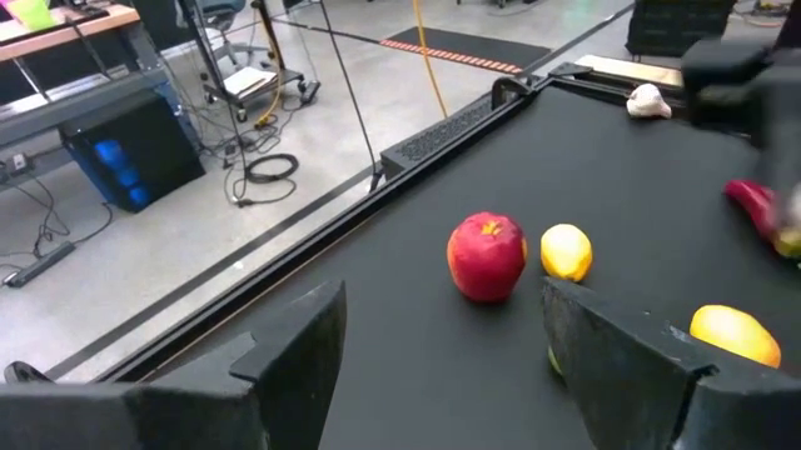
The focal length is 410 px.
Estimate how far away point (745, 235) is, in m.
0.439
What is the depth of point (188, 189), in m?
2.297
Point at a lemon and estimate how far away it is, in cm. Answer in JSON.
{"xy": [566, 248], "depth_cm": 40.9}
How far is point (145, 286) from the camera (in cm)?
175.8
